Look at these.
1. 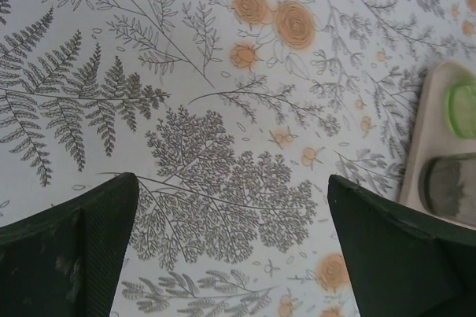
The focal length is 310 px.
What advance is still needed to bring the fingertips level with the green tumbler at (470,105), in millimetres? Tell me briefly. 141 mm from the fingertips.
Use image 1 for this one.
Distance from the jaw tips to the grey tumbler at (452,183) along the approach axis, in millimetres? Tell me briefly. 63 mm from the fingertips.
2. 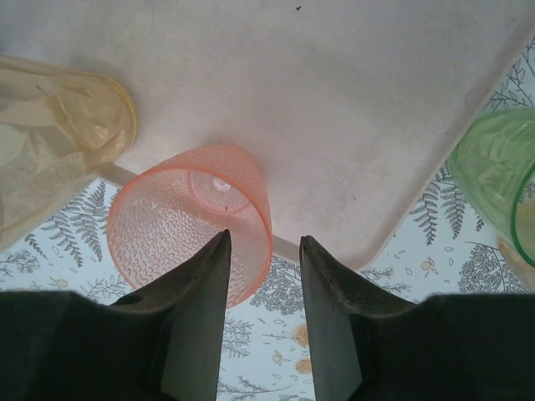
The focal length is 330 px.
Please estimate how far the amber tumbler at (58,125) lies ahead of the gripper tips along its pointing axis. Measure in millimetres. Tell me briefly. The amber tumbler at (58,125): 29 mm.
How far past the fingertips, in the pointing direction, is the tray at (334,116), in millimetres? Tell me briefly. Approximately 103 mm.
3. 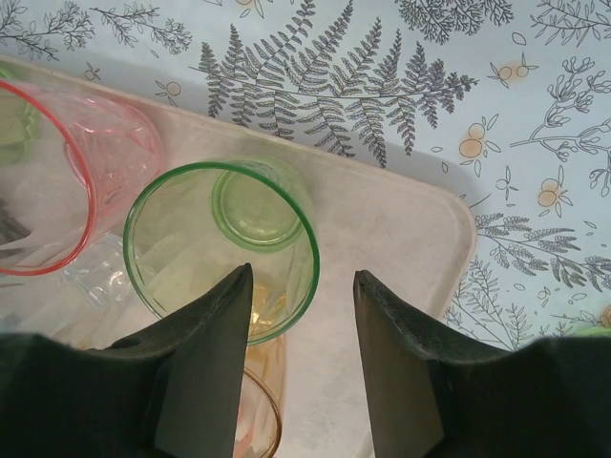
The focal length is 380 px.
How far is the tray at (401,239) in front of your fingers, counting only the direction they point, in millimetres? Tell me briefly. 68 mm.
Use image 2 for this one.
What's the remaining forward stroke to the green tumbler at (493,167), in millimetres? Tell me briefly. Close to 42 mm.
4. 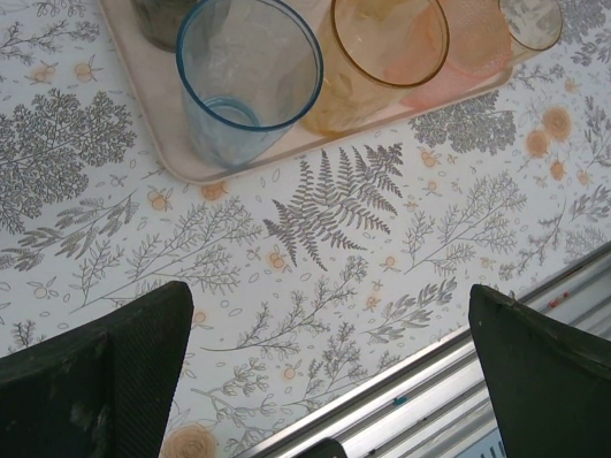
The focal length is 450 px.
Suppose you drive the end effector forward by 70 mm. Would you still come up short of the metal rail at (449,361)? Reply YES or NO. YES
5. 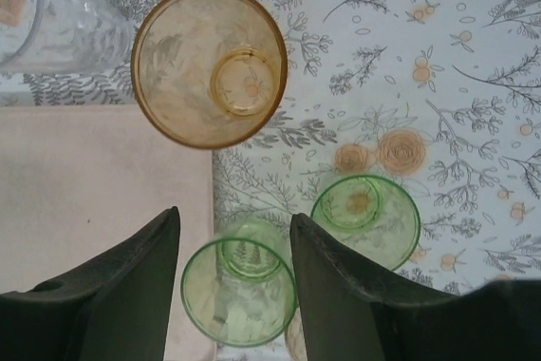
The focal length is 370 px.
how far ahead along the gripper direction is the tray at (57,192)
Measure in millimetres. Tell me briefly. Still 140 mm.
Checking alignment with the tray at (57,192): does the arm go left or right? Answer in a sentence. That's left.
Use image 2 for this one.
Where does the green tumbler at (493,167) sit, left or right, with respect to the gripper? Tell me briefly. Looks like right.
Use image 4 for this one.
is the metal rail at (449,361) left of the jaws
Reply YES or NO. NO
